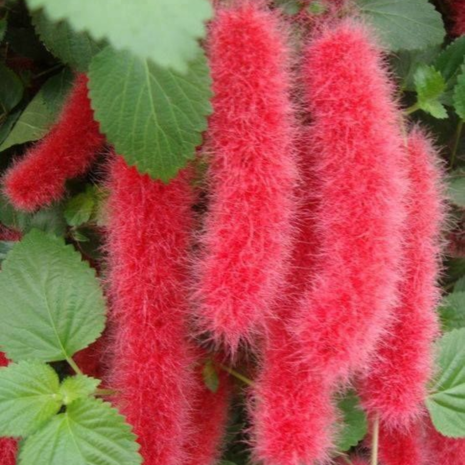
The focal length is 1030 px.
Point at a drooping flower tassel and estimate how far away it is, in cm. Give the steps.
Location: (415, 302)
Opposite edges: (395, 426), (427, 137)
Span in the image = sqrt((427 - 395)**2 + (426 - 137)**2) = 291 px
Actual span ~ 8.9 cm
Distance from the camera = focal length * actual span / span in the image = 1030 * 8.9 / 291 = 31.5 cm
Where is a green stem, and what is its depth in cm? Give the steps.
Location: (456, 142)
Opposite edges: (451, 167), (461, 119)
Span in the image = sqrt((461 - 451)**2 + (167 - 119)**2) = 49 px
Actual span ~ 1.8 cm
Distance from the camera = focal length * actual span / span in the image = 1030 * 1.8 / 49 = 37.8 cm
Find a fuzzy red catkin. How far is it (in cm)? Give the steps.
Location: (351, 201)
Opposite edges: (345, 377), (354, 23)
Span in the image = sqrt((354 - 345)**2 + (377 - 23)**2) = 354 px
Actual span ~ 10.0 cm
Distance from the camera = focal length * actual span / span in the image = 1030 * 10.0 / 354 = 29.1 cm
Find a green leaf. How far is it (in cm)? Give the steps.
Location: (150, 110)
Opposite edges: (95, 57), (195, 152)
Span in the image = sqrt((195 - 95)**2 + (152 - 57)**2) = 138 px
Actual span ~ 3.9 cm
Distance from the camera = focal length * actual span / span in the image = 1030 * 3.9 / 138 = 29.1 cm
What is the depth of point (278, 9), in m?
0.31
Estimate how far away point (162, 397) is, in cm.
30.9
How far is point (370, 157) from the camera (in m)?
0.29
